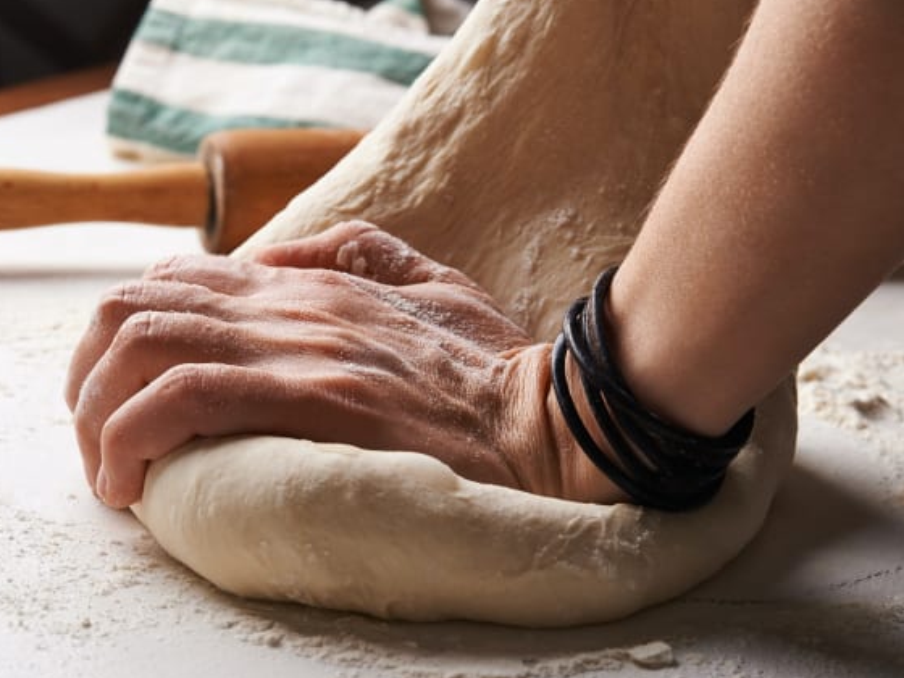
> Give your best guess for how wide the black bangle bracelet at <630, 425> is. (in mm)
around 67 millimetres
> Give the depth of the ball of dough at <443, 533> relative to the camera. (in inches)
around 22.4 inches
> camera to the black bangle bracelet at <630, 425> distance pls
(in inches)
around 22.9 inches
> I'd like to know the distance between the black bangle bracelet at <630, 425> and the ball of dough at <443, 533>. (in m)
around 0.064 metres
